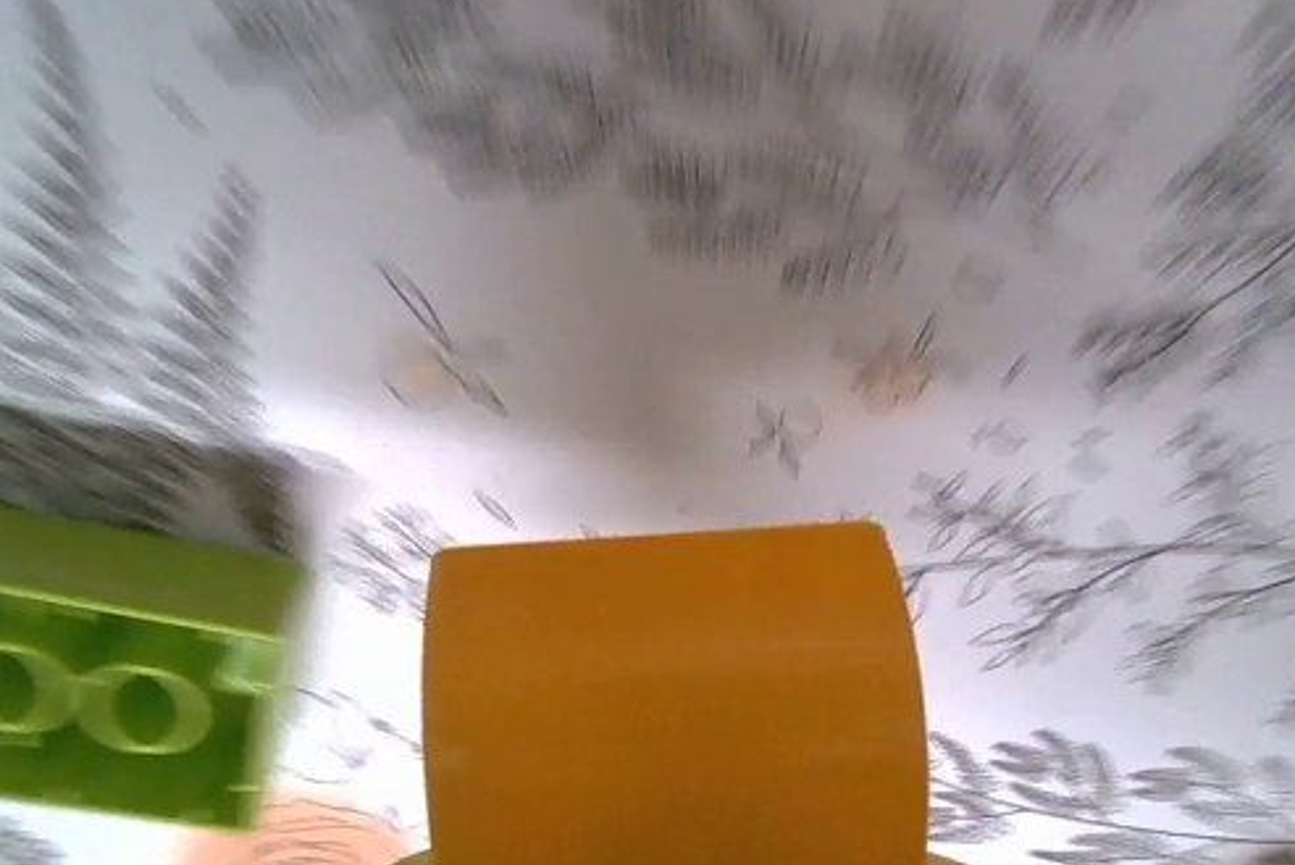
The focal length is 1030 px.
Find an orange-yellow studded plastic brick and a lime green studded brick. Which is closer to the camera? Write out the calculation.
Orange-yellow studded plastic brick: pixel (679, 729), depth ≈ 6.9 cm
Lime green studded brick: pixel (1, 650), depth ≈ 12.4 cm
Depths: 6.9 < 12.4
Answer: orange-yellow studded plastic brick
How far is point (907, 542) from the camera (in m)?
0.15
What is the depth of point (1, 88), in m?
0.12
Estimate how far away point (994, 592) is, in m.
0.16
